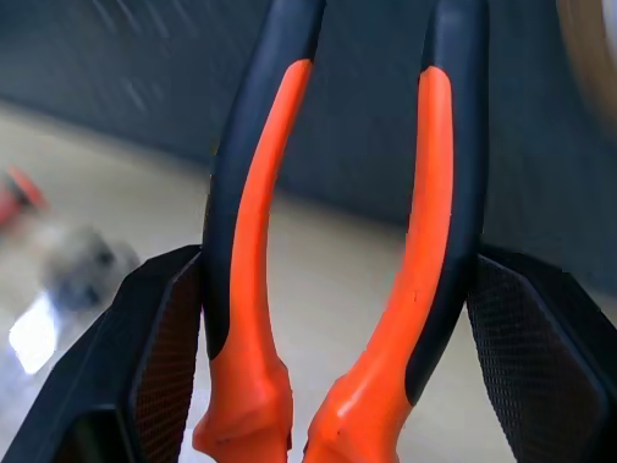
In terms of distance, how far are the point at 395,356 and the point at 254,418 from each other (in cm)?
2.6

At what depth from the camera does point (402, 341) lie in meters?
0.083

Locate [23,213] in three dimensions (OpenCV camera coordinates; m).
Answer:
(-0.224, -0.014, 0.365)

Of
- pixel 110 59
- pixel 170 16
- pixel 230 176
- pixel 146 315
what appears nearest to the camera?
pixel 146 315

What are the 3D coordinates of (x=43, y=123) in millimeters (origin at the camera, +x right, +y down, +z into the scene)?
(-256, -104, 446)

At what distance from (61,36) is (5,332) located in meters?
0.210

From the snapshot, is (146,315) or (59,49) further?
(59,49)

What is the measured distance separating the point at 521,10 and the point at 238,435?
0.163 meters

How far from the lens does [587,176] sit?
0.685 ft

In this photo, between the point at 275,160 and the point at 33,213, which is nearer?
the point at 275,160

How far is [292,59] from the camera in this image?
0.305 feet

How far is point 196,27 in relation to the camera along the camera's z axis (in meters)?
0.257

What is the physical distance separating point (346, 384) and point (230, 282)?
0.026 m

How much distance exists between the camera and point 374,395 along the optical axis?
0.263 ft

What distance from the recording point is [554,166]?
212mm

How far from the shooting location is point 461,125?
0.088 m

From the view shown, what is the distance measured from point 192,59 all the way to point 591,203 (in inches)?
8.75

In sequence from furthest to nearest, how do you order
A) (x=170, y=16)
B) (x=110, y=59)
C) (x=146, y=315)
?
(x=110, y=59) → (x=170, y=16) → (x=146, y=315)

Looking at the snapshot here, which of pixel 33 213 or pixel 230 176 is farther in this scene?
pixel 33 213

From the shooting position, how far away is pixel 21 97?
440 millimetres

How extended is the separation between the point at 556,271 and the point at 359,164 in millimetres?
196

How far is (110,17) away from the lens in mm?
288

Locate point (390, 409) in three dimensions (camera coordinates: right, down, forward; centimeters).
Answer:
(1.3, 2.9, 8.0)
